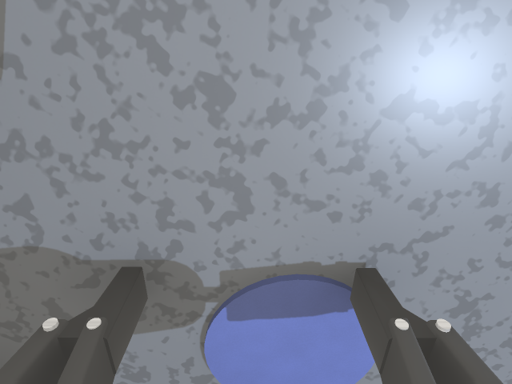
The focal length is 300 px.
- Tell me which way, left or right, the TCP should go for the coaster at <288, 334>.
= right
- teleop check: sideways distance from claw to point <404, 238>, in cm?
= right: 7.1
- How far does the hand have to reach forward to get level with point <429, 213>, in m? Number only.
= 0.006
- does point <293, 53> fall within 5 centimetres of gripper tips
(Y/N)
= N.
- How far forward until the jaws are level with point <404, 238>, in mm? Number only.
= 5
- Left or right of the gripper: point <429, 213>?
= right
